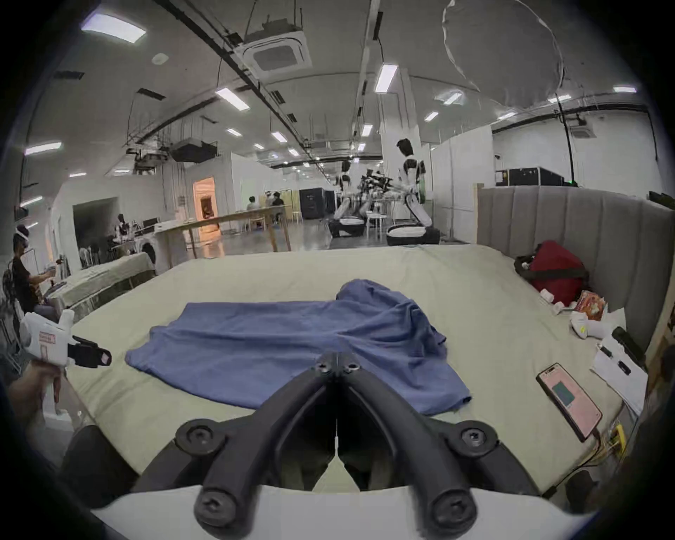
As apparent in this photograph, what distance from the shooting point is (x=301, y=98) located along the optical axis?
17.628ft

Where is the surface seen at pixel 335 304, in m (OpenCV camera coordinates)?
(-0.006, 0.083, 0.474)

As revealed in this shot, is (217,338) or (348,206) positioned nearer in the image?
(217,338)

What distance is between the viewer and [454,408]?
19.8 cm

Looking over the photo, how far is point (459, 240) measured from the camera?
284.1cm

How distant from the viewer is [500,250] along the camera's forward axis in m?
0.79

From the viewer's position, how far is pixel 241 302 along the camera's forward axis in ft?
1.84

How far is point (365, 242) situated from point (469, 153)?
225.7cm

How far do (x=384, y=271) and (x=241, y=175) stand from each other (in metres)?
7.61

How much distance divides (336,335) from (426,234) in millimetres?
2321

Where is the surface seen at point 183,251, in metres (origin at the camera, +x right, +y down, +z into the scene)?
(-2.283, -0.279, 2.384)

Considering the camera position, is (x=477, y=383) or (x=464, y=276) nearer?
(x=477, y=383)

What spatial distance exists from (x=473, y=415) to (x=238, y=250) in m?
4.67

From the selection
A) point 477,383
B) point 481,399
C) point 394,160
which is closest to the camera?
point 481,399

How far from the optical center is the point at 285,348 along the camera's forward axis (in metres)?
0.34

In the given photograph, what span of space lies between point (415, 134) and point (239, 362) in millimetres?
3892

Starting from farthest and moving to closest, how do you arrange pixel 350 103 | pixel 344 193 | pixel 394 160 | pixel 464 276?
pixel 350 103 → pixel 394 160 → pixel 344 193 → pixel 464 276

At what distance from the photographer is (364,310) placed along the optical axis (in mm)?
440

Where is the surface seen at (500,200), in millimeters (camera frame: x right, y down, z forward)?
(809, -346, 732)

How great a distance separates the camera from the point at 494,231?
82.3cm

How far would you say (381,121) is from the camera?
4843mm

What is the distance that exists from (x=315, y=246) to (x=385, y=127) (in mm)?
4362

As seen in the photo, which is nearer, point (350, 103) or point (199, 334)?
point (199, 334)
